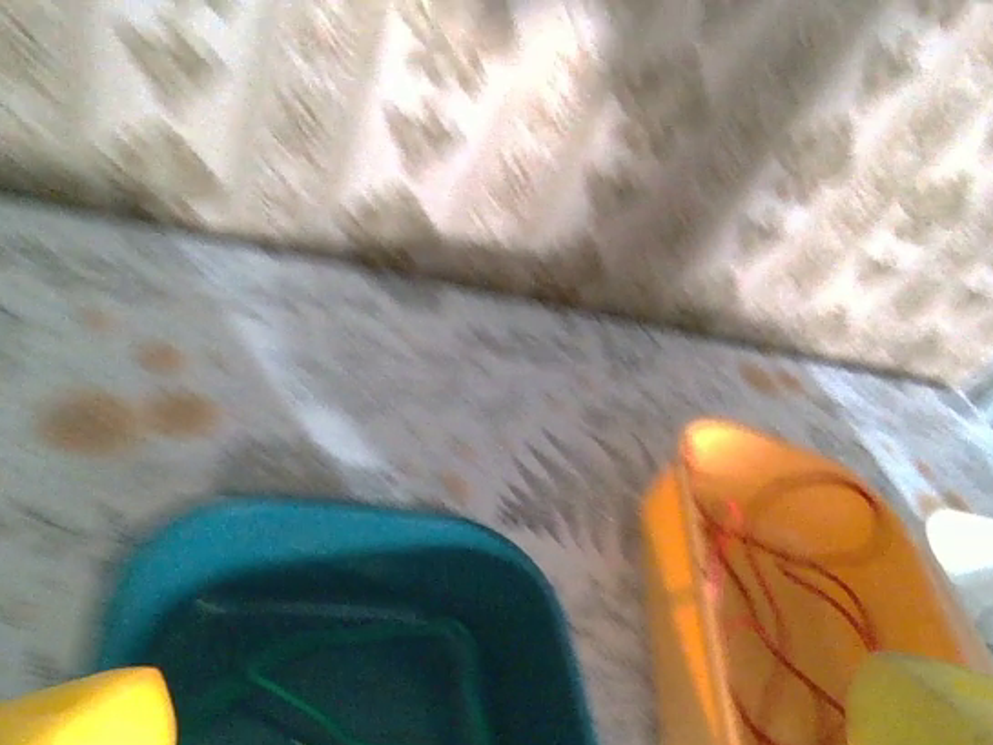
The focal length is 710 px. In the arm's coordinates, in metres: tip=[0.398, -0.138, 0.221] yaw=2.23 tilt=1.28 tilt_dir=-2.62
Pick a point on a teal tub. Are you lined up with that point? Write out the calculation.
Teal tub: pixel (325, 529)
Going straight down, the gripper lands: below the picture
Error right in the picture: about -0.014 m
Error up in the picture: about 0.124 m
Picture right, in the arm's axes = (cos(yaw), sin(yaw)) = (cos(2.23), sin(2.23)) = (-0.612, 0.790)
Picture up, in the arm's axes = (-sin(yaw), cos(yaw)) = (-0.790, -0.612)
Move = error right * picture right + error up * picture up = -0.014 * (-0.612, 0.790) + 0.124 * (-0.790, -0.612) = (-0.089, -0.087) m
New position = tip + move = (0.398, -0.138) + (-0.089, -0.087) = (0.309, -0.225) m
Length of the move = sqrt((-0.089)^2 + (-0.087)^2) = 0.124 m
Lined up (within 0.02 m)? 0.124 >= 0.02, so no
